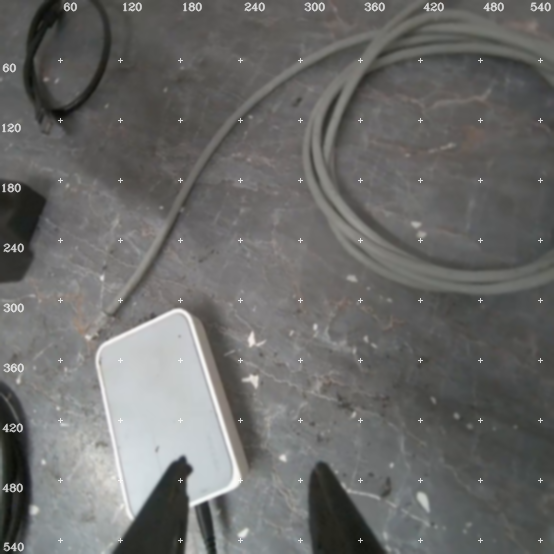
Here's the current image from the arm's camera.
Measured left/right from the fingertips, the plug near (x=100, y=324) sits 107mm left.
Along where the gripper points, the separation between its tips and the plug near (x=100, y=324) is 143mm.
